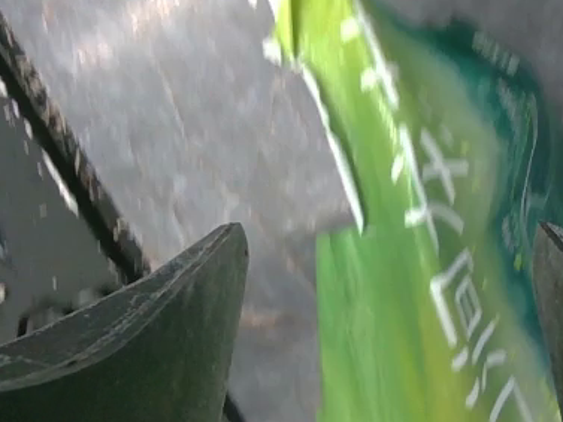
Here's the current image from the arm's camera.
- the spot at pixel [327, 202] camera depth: 416 millimetres
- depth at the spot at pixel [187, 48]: 420 millimetres
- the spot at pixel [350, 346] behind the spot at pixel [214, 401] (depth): 146 millimetres
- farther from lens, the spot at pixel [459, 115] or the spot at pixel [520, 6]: the spot at pixel [520, 6]
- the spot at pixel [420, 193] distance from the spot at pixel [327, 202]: 212 millimetres
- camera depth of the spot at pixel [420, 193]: 205 millimetres
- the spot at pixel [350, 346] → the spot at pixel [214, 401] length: 153 millimetres
